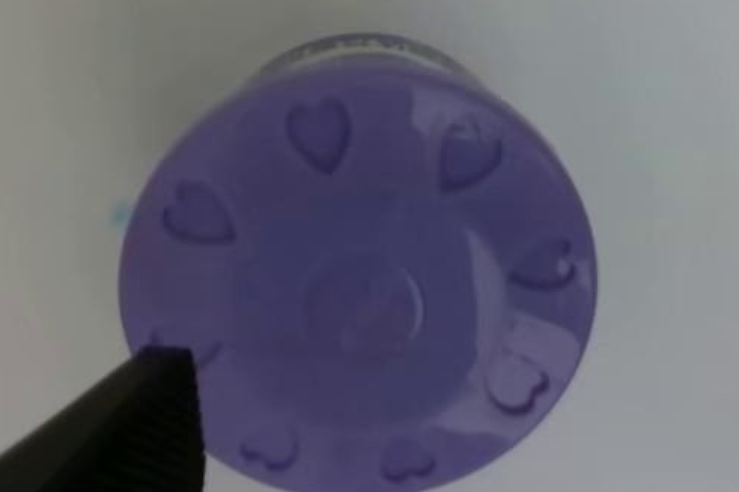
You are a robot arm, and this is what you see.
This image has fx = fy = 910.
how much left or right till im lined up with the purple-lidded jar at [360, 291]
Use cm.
left: 1.8
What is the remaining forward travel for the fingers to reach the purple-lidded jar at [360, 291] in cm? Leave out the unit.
1.3
